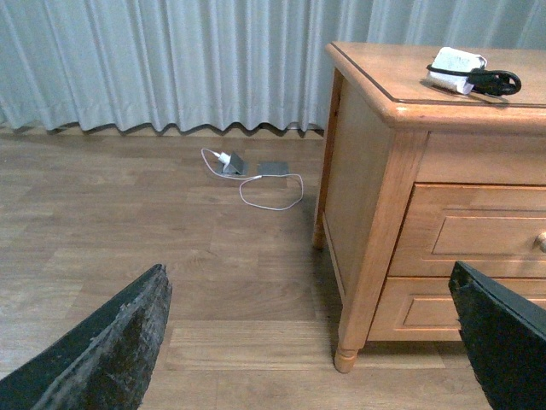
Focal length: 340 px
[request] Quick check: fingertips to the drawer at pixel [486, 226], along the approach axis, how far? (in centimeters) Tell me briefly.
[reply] Something like 28.5 cm.
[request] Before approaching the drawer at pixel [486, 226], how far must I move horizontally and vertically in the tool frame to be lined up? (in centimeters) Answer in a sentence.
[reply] Move the gripper 26.5 cm to the right and 16.5 cm down.
